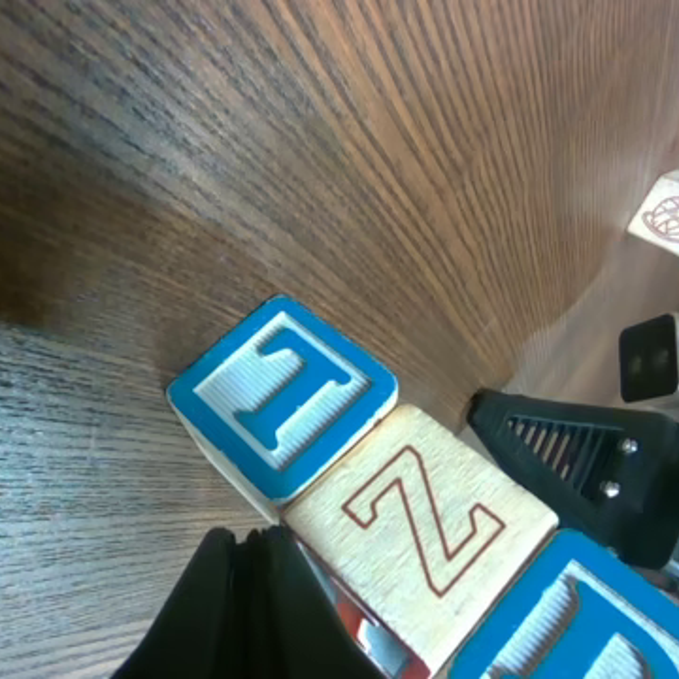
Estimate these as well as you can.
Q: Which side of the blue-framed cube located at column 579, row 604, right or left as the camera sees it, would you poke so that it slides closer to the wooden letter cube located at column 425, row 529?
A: right
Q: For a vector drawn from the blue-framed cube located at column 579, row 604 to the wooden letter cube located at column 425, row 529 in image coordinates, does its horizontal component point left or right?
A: left
